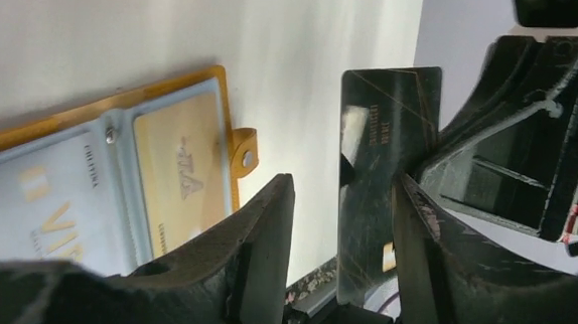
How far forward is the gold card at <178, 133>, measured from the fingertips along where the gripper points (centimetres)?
5.2 cm.
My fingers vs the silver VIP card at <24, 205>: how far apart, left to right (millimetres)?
Left: 108 mm.
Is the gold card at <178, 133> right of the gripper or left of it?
Left.
